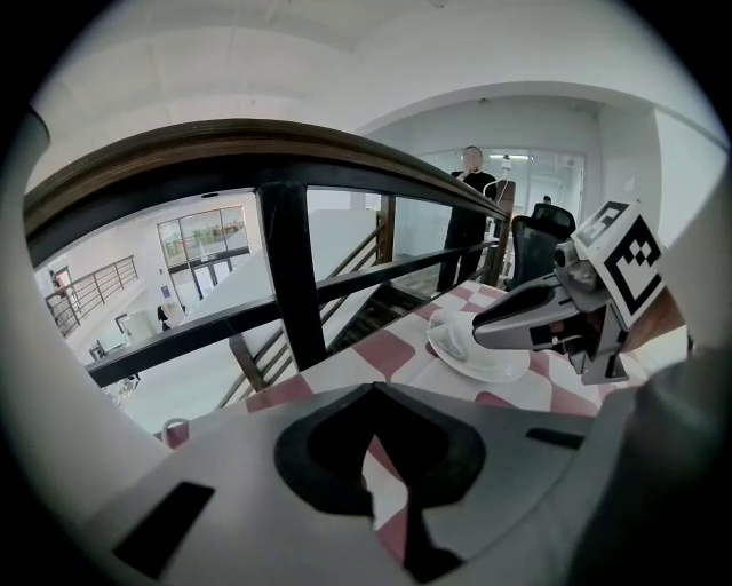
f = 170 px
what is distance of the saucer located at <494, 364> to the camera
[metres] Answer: about 0.18 m
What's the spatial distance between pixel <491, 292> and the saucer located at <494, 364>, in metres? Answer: about 0.27 m
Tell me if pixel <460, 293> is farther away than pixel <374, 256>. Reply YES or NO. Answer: NO
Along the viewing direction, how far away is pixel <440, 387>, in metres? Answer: about 0.16 m
